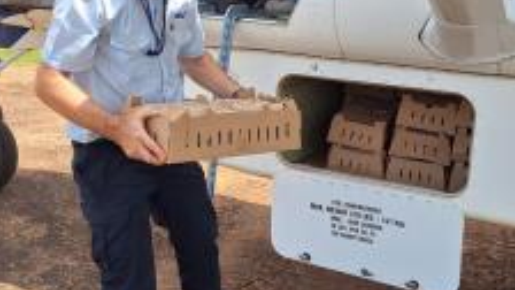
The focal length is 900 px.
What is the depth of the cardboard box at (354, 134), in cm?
373.6
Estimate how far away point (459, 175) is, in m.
3.627
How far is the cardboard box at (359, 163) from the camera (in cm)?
372.9
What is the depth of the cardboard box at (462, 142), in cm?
365.2
